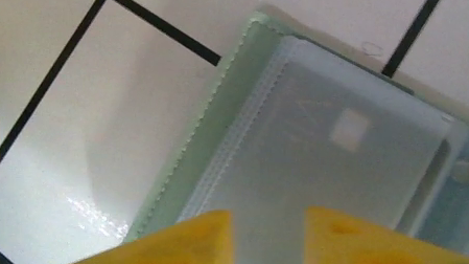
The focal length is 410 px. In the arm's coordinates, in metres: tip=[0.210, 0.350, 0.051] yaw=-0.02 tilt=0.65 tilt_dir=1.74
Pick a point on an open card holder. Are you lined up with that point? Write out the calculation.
Open card holder: pixel (342, 138)
Spot straight below the gripper: (280, 213)
Error right in the image ~ 0.019 m
Error up in the image ~ 0.021 m
Image right, in the arm's axes = (cos(yaw), sin(yaw)) = (cos(-0.02), sin(-0.02)) = (1.000, -0.020)
Image up, in the arm's axes = (-sin(yaw), cos(yaw)) = (0.020, 1.000)
Move = error right * image right + error up * image up = 0.019 * (1.000, -0.020) + 0.021 * (0.020, 1.000) = (0.019, 0.021) m
Target = tip + move = (0.210, 0.350) + (0.019, 0.021) = (0.229, 0.371) m
Distance to move = sqrt(0.019**2 + 0.021**2) = 0.028 m
Lined up (within 0.02 m)? 0.028 >= 0.02, so no
